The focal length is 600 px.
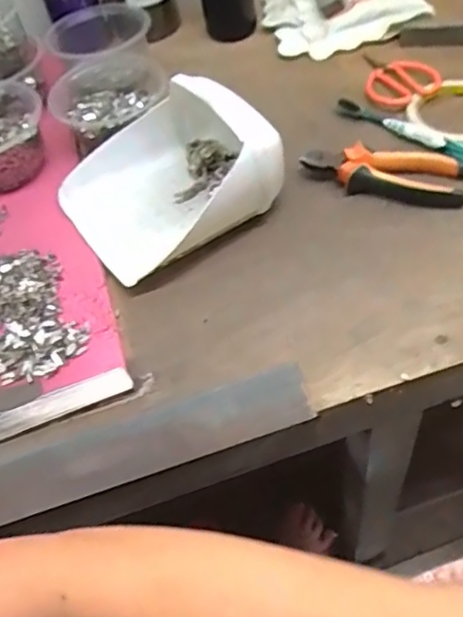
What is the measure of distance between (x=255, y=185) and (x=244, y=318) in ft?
0.366

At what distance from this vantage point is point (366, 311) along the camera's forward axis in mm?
479

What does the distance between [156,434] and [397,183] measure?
30.9 centimetres

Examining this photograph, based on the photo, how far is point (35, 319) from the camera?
498mm

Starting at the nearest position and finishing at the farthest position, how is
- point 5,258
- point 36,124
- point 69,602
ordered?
point 69,602, point 5,258, point 36,124

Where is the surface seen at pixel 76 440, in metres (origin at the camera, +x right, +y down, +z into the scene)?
(-0.113, 0.097, 0.445)

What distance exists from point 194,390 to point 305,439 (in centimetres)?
9.4

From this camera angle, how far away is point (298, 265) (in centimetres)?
51.7

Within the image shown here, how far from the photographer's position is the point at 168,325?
19.73 inches

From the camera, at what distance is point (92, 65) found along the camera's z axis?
25.25 inches

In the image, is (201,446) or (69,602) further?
(201,446)

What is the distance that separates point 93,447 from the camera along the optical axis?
1.438 ft

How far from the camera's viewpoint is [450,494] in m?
0.941

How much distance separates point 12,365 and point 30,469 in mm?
85

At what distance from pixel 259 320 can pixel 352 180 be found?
163 mm

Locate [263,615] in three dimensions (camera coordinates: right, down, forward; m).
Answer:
(0.014, 0.137, 0.265)

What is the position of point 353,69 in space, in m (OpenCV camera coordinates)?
(0.137, -0.268, 0.668)

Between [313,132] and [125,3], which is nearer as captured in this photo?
[313,132]

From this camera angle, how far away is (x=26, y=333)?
49.3 cm

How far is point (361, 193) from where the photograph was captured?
1.802ft

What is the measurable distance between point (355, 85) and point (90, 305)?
0.375 meters

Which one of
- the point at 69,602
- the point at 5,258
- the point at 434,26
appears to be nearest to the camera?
the point at 69,602

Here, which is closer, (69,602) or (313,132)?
(69,602)
